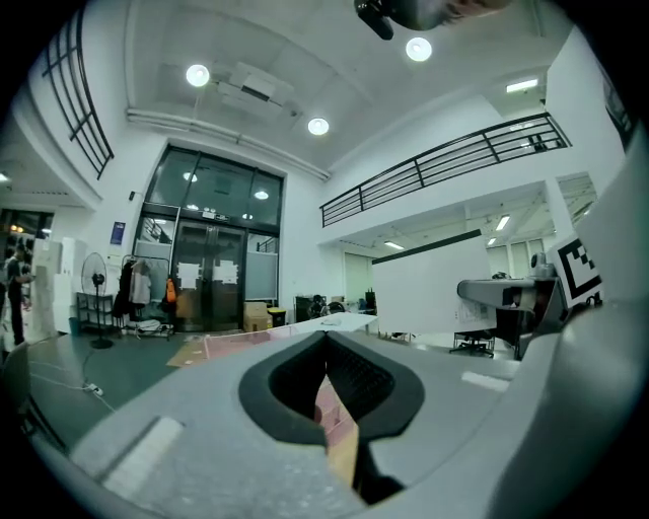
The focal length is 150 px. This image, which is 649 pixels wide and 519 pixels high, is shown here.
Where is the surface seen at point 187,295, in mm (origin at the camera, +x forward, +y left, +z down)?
(2552, 2873, 866)

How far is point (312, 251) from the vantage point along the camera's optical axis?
4472 mm

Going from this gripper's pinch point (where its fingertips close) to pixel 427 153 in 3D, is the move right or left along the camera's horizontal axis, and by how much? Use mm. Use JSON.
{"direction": "right", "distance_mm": 2115}

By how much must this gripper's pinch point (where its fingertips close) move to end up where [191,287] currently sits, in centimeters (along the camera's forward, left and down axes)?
(252.3, 281.6, 64.5)

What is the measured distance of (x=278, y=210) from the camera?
14.065 feet

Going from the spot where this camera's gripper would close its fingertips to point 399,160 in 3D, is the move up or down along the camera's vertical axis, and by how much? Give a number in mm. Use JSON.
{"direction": "up", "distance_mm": 2226}

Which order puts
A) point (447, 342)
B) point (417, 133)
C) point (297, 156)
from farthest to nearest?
point (297, 156) → point (417, 133) → point (447, 342)

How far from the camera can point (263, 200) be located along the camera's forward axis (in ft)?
13.18

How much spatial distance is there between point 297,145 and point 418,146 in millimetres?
3296

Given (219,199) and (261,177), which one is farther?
(261,177)

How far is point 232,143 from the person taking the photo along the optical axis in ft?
10.40

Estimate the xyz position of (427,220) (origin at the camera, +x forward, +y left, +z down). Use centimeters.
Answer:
(286.7, -227.8, -74.8)

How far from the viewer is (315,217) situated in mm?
4722

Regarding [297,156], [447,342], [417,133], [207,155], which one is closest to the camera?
[447,342]

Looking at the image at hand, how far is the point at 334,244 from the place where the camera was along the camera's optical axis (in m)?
5.02

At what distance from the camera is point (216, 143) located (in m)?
2.90

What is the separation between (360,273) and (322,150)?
14.760 ft

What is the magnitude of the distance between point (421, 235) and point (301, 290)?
12.963 feet

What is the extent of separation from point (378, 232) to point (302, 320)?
287.7 cm

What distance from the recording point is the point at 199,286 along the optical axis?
9.016ft

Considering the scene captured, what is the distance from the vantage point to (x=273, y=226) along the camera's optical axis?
405.3 cm

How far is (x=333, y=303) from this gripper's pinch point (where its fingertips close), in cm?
366.1

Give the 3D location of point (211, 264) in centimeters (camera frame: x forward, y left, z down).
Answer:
(298.3, 249.0, 20.6)

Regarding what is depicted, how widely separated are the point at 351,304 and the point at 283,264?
247.5 centimetres

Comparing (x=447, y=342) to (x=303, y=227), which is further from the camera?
(x=303, y=227)

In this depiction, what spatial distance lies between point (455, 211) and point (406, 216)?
3.318 ft

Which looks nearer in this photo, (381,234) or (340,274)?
(381,234)
